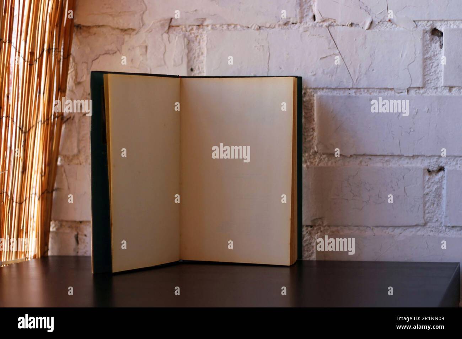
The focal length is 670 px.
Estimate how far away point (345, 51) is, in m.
0.782
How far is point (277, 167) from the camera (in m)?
0.713
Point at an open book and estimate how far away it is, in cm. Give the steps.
Position in the image: (194, 169)
Edges: (92, 173), (300, 165)
Span in the image = √((300 − 92)² + (173 − 165)²) = 208 px
Actual span ≈ 22.1 cm
Depth = focal length × actual span ÷ span in the image = 670 × 22.1 ÷ 208 = 71.2 cm
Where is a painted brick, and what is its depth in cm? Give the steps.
Position in the image: (322, 58)
Edges: (207, 51), (422, 60)
Span in the image = √((422 − 207)² + (60 − 51)²) = 215 px
Actual span ≈ 25.0 cm
Depth = focal length × actual span ÷ span in the image = 670 × 25.0 ÷ 215 = 77.9 cm
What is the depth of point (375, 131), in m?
0.778
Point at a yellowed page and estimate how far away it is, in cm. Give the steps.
Position in the image: (144, 170)
Edges: (143, 75), (144, 266)
Span in the image = √((144 − 143)² + (266 − 75)²) = 191 px
Actual span ≈ 19.9 cm
Depth = focal length × actual span ÷ span in the image = 670 × 19.9 ÷ 191 = 69.8 cm
